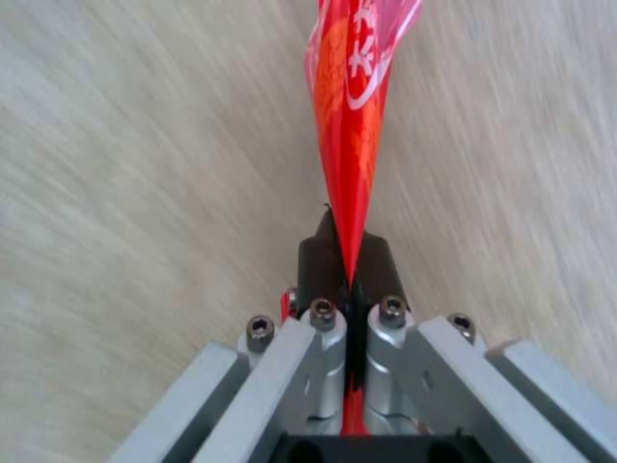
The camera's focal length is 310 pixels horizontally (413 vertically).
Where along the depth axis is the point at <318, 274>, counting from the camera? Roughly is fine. 11 cm
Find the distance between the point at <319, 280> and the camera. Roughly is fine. 11 cm
